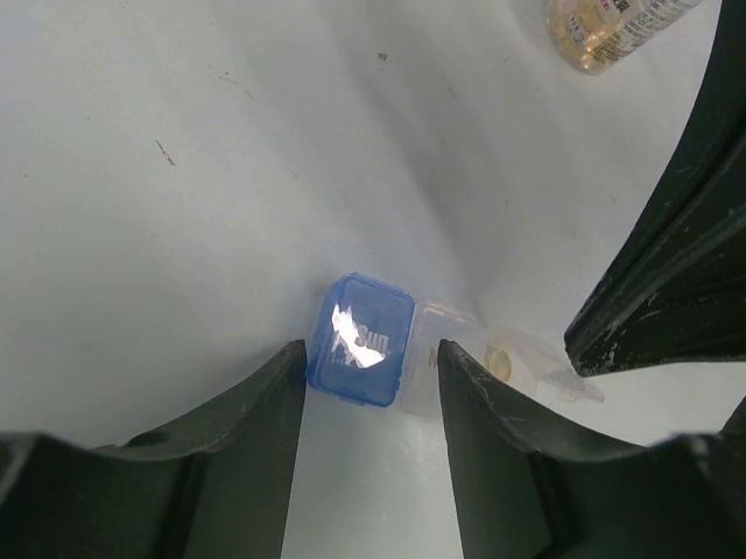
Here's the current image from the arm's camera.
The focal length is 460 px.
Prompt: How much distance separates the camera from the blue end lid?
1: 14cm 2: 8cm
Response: 1

